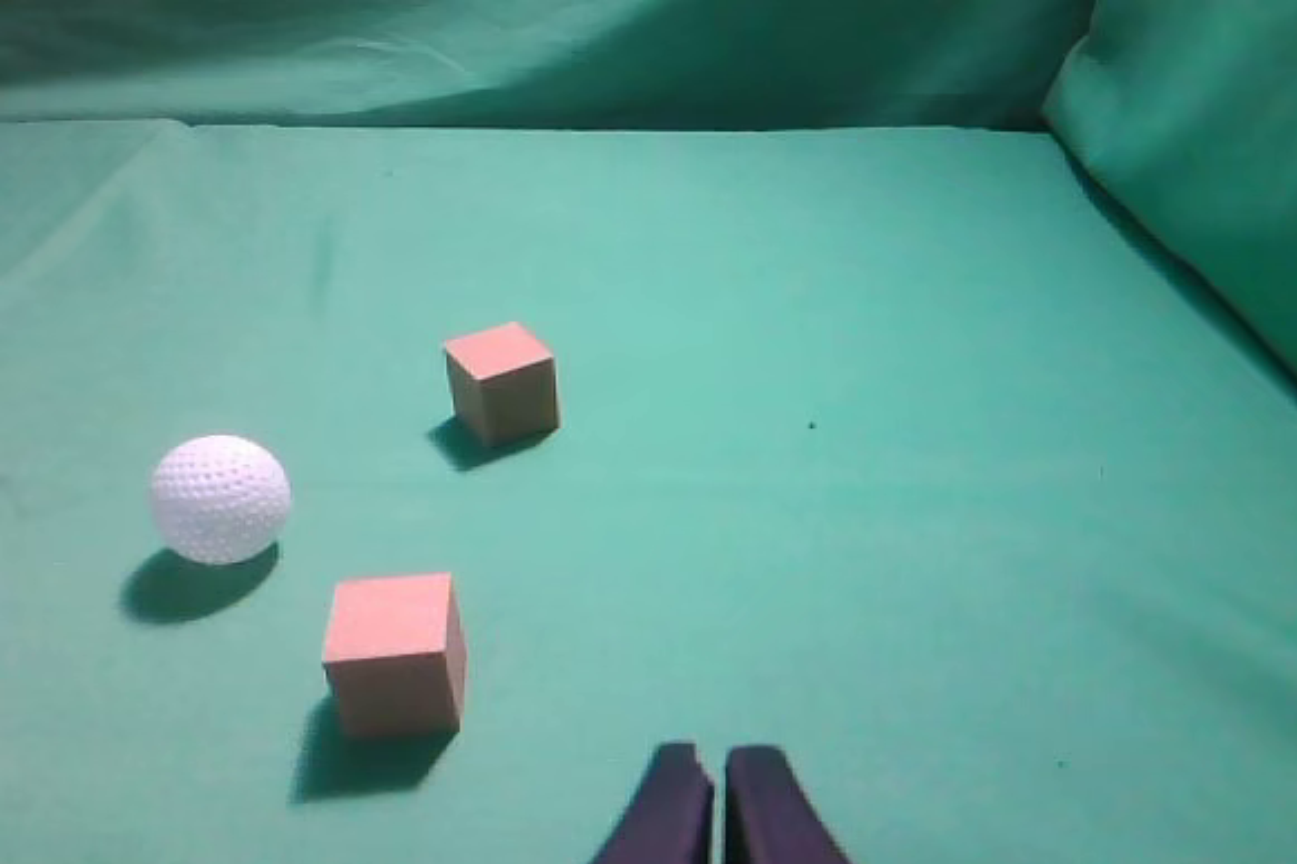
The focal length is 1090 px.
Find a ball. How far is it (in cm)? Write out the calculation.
Location: (219, 498)
Opposite edges: (221, 434), (221, 563)
Span in the image = 563 - 434 = 129 px
True span ≈ 4.0 cm
Distance from the camera = focal length * true span / span in the image = 1090 * 4.0 / 129 = 33.8 cm
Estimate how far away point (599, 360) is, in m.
0.46
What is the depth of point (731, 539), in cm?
36.4
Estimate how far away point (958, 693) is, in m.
0.31
